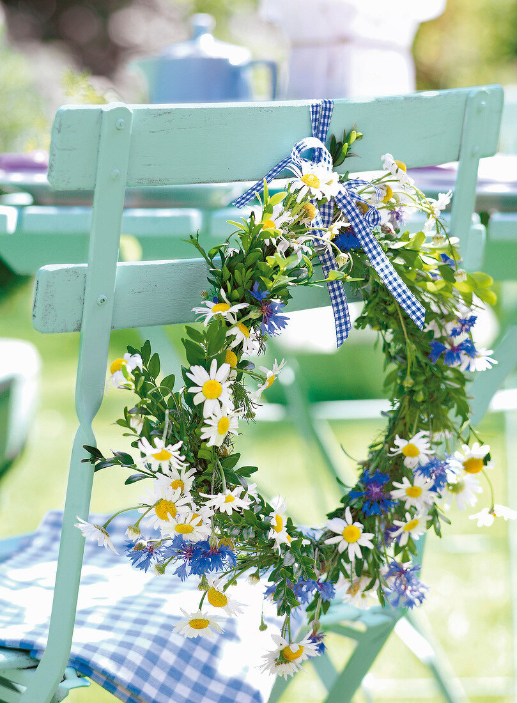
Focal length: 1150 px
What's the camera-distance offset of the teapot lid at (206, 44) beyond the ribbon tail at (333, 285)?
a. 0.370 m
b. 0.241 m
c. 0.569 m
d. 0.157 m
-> c.
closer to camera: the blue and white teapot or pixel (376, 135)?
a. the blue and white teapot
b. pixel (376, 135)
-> b.
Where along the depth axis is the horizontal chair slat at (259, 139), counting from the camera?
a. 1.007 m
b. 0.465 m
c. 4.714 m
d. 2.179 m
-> a.
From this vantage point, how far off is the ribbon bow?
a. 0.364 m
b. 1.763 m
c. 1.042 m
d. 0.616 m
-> c.
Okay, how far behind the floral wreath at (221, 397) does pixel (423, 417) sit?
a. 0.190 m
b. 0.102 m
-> a.
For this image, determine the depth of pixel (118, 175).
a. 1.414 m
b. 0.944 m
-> b.
